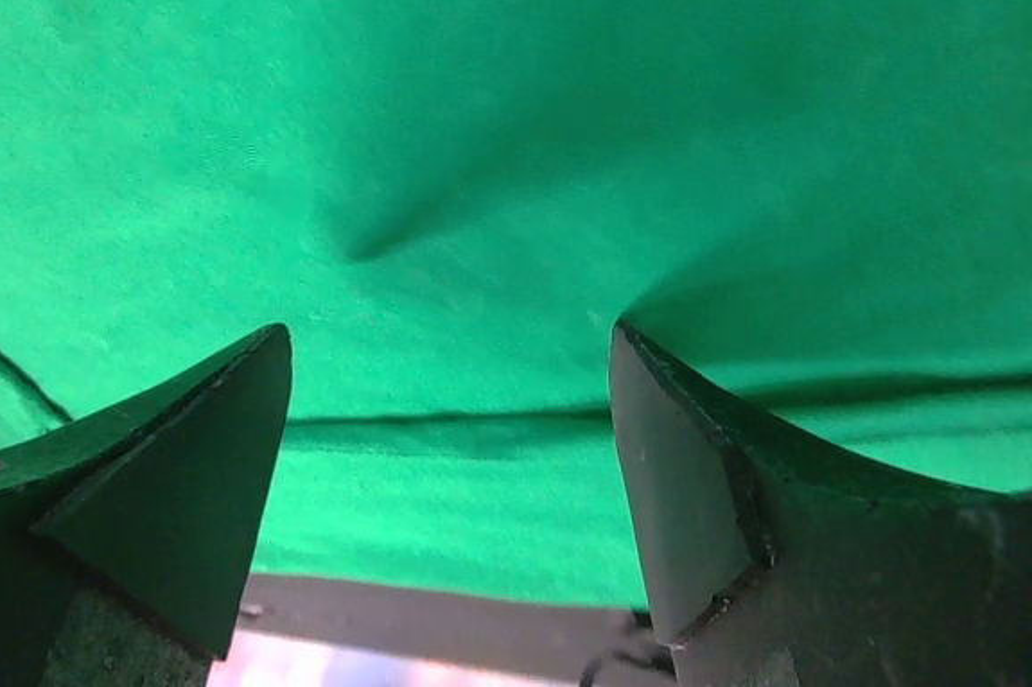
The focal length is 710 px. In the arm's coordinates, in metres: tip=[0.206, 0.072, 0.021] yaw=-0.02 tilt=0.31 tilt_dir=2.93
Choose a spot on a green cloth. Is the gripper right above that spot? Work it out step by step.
Green cloth: at (424, 95)
Where the gripper would land: (461, 307)
Error right in the picture ~ -0.006 m
Error up in the picture ~ 0.052 m
Picture right, in the arm's axes = (cos(yaw), sin(yaw)) = (cos(-0.02), sin(-0.02)) = (1.000, -0.020)
Picture up, in the arm's axes = (-sin(yaw), cos(yaw)) = (0.020, 1.000)
Move = error right * picture right + error up * picture up = -0.006 * (1.000, -0.020) + 0.052 * (0.020, 1.000) = (-0.005, 0.052) m
Target = tip + move = (0.206, 0.072) + (-0.005, 0.052) = (0.201, 0.124) m
Length of the move = sqrt((-0.005)**2 + 0.052**2) = 0.052 m
Lined up (within 0.02 m)? 0.052 >= 0.02, so no
